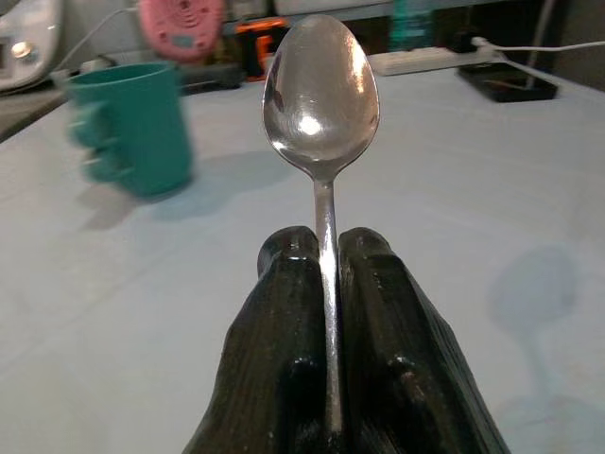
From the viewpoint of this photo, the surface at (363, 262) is 0.074 metres away.
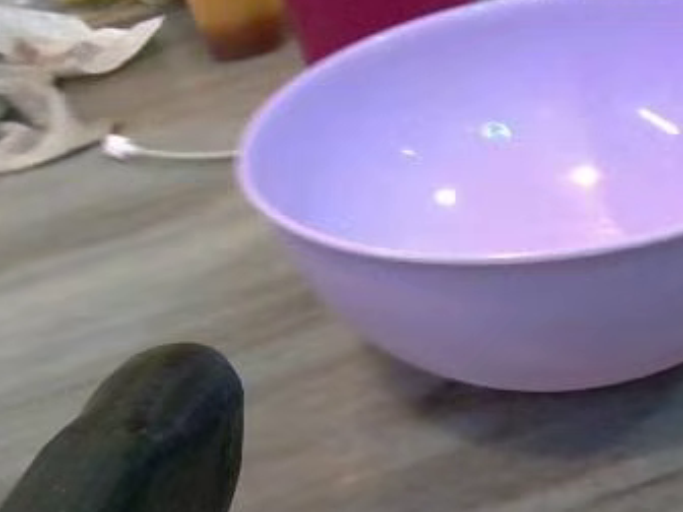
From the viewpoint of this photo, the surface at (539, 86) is 0.229 metres away.
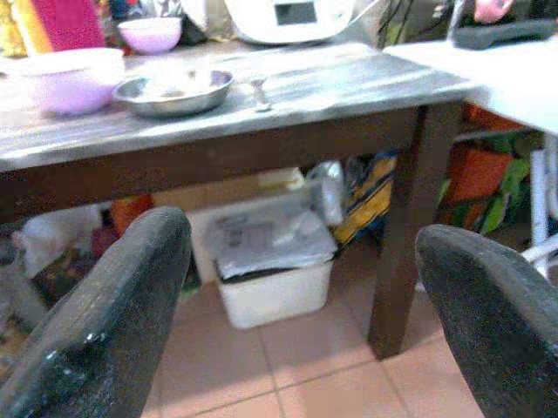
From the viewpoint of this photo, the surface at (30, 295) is 0.944 metres away.
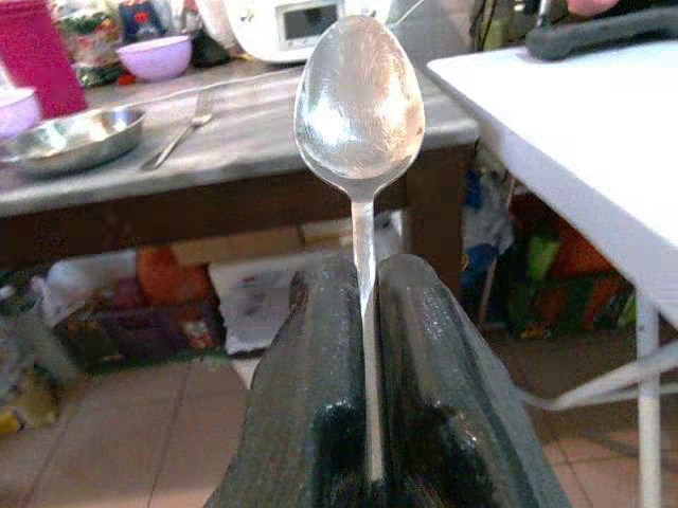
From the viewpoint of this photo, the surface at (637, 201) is 0.248 metres away.
